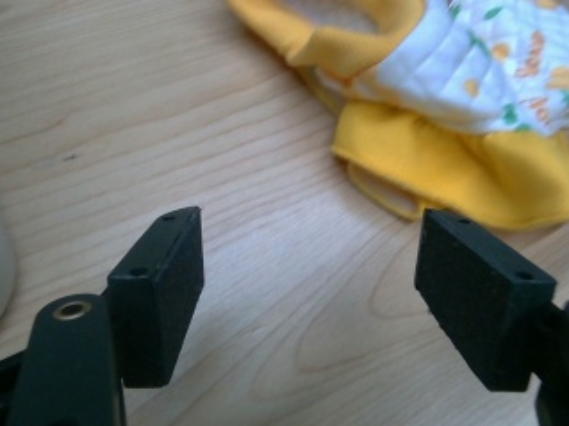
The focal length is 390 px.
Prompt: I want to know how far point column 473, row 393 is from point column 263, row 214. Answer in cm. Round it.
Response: Looks like 9 centimetres.

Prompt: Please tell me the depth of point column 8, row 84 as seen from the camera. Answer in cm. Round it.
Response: It's roughly 16 centimetres from the lens.

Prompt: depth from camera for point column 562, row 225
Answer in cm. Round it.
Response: Approximately 15 centimetres.

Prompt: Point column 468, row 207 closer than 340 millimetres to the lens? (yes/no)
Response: yes

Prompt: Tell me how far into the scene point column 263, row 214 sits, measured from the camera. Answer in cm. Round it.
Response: Point column 263, row 214 sits about 14 centimetres away.

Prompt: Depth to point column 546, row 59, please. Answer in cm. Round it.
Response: Around 17 centimetres.

